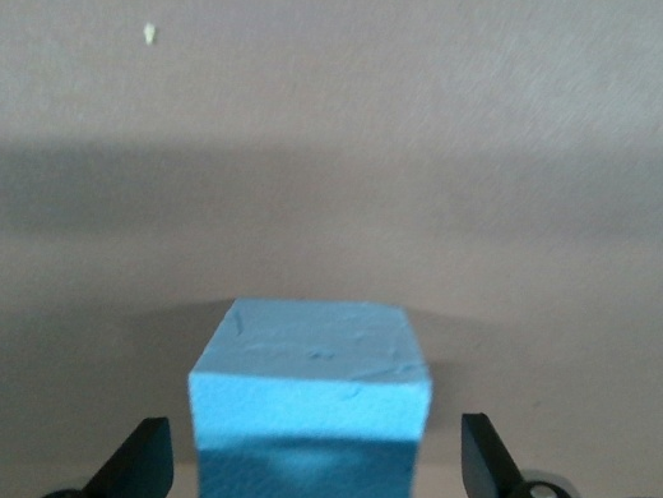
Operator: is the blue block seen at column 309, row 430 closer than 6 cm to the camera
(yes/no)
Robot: no
